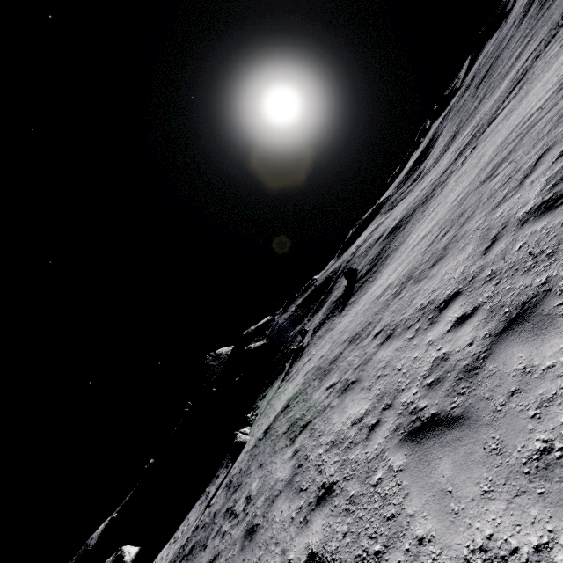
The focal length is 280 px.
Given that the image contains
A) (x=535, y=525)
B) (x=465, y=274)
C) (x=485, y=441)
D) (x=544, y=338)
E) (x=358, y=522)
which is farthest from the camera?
(x=465, y=274)

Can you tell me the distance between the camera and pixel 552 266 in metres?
3.45

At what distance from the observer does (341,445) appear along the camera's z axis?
5.38 meters

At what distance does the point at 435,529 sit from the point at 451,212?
37.4 feet

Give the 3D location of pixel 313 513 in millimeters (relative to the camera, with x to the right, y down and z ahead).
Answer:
(524, 3786, 4598)

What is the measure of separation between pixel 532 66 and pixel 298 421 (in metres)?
27.1

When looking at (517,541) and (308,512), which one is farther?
(308,512)

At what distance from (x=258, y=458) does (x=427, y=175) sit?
38.8 meters

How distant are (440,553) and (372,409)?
296cm

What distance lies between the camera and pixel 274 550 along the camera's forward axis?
4938 millimetres

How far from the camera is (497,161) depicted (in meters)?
9.75

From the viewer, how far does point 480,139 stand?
1873 cm

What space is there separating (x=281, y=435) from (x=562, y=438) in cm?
1035

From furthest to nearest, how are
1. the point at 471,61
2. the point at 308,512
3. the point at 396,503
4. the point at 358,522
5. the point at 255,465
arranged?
the point at 471,61
the point at 255,465
the point at 308,512
the point at 358,522
the point at 396,503

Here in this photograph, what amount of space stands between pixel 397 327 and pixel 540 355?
456 cm

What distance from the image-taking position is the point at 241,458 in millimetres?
17391

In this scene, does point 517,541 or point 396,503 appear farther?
point 396,503

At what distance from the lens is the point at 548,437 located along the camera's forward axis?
85.3 inches

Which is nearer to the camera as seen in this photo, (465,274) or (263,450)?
(465,274)

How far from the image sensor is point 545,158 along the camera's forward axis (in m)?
5.97

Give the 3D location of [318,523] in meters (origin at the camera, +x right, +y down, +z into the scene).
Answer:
(0.55, 3.67, 4.27)

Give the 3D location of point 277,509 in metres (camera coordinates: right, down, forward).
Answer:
(-0.09, 4.93, 6.08)

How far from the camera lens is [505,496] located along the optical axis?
2158mm
